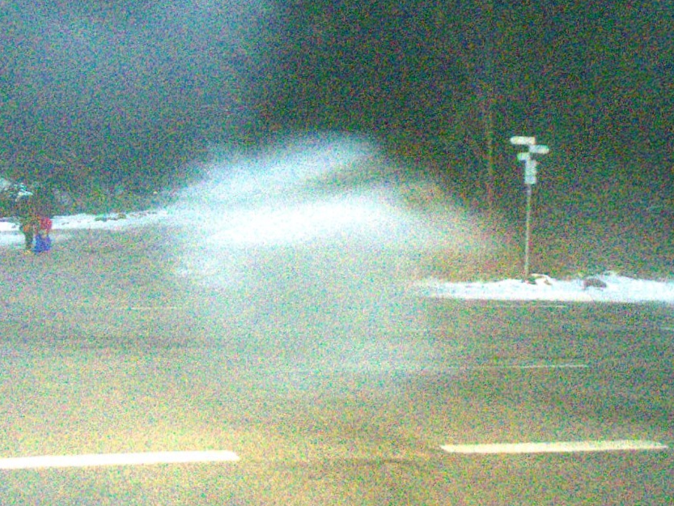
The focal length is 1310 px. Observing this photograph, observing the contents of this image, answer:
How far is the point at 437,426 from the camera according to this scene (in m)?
9.18

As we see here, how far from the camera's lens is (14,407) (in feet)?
30.8

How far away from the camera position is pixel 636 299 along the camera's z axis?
73.3 feet

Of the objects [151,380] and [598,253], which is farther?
[598,253]

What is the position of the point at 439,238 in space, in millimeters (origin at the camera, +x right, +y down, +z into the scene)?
(2171, -309, 28208)

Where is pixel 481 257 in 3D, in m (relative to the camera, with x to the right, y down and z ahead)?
(2.99, 0.07, 27.73)

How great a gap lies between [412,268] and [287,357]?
14.9 m

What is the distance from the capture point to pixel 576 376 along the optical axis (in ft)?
39.0

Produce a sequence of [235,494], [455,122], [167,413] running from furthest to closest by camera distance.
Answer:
[455,122] → [167,413] → [235,494]

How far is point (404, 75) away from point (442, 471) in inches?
1301

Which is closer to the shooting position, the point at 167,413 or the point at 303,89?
the point at 167,413

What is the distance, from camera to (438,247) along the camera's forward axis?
2797 cm

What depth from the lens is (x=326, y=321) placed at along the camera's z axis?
1684 centimetres

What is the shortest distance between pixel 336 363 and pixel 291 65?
3329 cm

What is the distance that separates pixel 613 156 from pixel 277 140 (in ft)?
32.4

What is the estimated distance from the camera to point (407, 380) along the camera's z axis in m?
11.4

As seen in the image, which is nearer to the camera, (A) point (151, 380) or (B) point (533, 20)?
(A) point (151, 380)

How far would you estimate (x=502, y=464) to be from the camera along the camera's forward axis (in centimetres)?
791

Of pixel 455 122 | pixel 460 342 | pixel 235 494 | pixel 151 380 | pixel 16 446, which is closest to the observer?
pixel 235 494

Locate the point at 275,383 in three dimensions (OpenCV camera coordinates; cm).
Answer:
(-52, 104, 1101)

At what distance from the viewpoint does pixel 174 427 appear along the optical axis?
8767 mm

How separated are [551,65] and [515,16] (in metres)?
3.51

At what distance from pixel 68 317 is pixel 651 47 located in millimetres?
23671
